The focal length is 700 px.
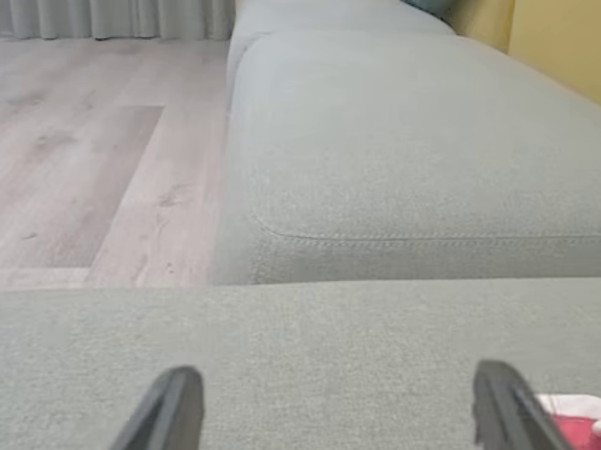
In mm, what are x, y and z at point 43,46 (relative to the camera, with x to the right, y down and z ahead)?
(-1187, -818, 3410)

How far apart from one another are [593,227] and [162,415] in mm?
616

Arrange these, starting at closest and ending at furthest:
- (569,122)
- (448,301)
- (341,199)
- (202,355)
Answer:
(202,355) < (448,301) < (341,199) < (569,122)

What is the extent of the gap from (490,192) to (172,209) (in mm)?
1009

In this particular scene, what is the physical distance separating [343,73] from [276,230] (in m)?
0.535

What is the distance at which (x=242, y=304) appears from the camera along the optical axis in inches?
17.01

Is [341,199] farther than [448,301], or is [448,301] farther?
[341,199]

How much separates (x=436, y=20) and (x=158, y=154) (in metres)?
0.814

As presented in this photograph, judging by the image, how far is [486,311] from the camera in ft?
1.345

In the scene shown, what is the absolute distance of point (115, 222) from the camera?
1.492m

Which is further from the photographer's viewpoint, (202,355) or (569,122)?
(569,122)

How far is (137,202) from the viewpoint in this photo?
1606 millimetres

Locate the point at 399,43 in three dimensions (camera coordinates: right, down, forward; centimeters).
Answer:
(19.2, -34.4, 138.0)

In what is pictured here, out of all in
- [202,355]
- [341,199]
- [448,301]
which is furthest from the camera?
[341,199]

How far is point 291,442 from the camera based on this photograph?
0.960 feet

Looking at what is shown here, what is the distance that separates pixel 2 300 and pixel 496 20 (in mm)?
1477

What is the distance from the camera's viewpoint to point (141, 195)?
1641 mm

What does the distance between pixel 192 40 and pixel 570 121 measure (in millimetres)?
3077

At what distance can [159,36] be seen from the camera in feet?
12.196

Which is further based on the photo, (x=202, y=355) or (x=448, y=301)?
(x=448, y=301)

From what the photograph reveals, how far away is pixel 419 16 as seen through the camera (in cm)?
187.4

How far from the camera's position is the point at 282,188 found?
2.265 feet

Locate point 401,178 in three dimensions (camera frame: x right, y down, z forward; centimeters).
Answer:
(9.9, -4.4, 68.7)
